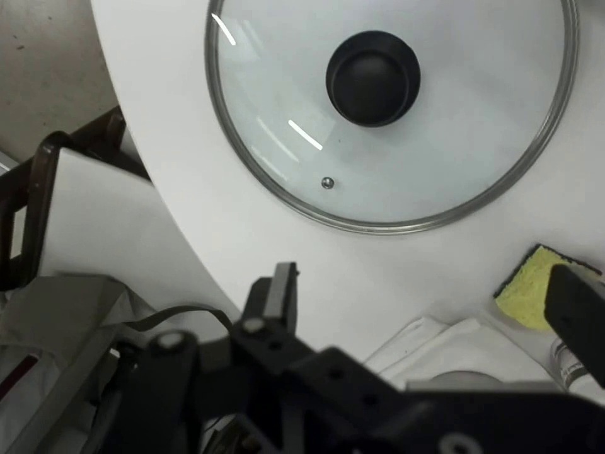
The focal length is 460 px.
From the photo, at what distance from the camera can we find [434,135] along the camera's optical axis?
0.331 metres

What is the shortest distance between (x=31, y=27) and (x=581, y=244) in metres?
1.335

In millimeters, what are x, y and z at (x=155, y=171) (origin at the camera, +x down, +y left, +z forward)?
(-48, 126, 409)

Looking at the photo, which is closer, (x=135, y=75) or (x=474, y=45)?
(x=474, y=45)

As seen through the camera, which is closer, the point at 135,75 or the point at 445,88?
the point at 445,88

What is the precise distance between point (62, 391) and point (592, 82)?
2.233 ft

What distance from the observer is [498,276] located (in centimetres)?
37.1

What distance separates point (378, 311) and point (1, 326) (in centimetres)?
49.0

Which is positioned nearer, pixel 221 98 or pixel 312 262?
pixel 221 98

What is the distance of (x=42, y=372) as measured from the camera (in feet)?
1.925

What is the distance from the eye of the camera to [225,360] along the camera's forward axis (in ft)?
0.370

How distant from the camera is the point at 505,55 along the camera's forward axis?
0.965 ft

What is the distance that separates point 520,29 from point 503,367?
27.2 centimetres

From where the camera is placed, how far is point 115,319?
69.1cm

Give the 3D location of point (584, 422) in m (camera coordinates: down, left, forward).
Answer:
(0.037, -0.053, 0.084)

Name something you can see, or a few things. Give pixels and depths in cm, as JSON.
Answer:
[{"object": "sponge", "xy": [522, 293], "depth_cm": 35.0}]

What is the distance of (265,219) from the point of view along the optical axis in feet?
1.327

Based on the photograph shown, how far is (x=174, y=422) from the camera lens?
0.087m
